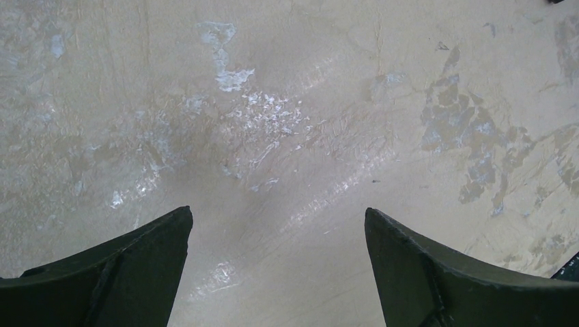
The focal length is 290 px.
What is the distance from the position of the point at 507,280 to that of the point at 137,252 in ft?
0.333

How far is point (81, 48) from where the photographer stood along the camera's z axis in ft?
0.697

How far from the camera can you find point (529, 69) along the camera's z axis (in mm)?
344

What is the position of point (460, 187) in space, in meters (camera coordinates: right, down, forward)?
(0.188, 0.025, 0.330)

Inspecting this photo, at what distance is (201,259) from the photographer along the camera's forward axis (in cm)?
25.2

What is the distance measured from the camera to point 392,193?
304mm

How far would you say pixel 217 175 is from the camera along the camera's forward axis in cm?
25.0

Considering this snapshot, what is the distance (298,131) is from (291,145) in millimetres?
14

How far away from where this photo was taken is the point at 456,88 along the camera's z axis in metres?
0.315

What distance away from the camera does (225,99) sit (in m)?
0.246

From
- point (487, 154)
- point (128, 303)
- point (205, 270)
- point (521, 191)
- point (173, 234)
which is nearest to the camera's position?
point (128, 303)

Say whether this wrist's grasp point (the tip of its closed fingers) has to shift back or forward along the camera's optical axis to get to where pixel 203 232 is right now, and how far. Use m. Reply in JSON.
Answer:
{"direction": "forward", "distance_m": 0.102}

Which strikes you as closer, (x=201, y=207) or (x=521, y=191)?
(x=201, y=207)

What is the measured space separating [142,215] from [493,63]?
392 millimetres

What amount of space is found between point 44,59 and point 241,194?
173 millimetres

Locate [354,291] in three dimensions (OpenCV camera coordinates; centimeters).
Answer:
(6.3, 13.0, 30.1)

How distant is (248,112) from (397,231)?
179 mm

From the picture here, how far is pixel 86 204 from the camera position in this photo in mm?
222

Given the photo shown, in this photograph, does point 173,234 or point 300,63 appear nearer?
point 173,234

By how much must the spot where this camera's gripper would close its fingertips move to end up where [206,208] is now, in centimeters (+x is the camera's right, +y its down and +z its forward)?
(-6.7, 1.2, 10.1)

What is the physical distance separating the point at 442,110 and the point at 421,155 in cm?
5.4

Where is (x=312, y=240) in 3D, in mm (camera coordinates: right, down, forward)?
(18, 72, 282)

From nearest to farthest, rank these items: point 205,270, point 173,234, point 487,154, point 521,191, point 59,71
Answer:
point 173,234, point 59,71, point 205,270, point 487,154, point 521,191

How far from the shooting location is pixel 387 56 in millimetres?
287

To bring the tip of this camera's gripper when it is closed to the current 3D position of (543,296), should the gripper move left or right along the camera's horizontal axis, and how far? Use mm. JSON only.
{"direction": "right", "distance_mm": 46}

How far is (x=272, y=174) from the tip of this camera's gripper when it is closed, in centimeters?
11.7

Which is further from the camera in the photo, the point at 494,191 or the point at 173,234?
the point at 494,191
